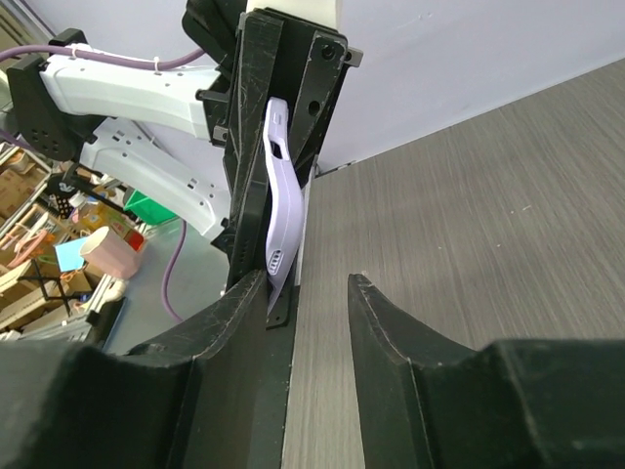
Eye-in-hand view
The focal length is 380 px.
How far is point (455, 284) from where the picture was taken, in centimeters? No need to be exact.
Point (455, 284) has a depth from the camera of 46 cm.

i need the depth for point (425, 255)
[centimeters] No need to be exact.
In camera coordinates, point (425, 255) has a depth of 51 cm.

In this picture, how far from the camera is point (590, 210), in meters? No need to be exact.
From the lens, point (590, 210) is about 0.44 m away.

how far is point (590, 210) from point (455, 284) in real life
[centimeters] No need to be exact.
The vector from point (455, 284) to point (590, 210) has a length of 17 cm.

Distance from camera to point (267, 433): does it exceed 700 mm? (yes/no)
No

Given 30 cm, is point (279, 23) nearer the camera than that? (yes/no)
Yes

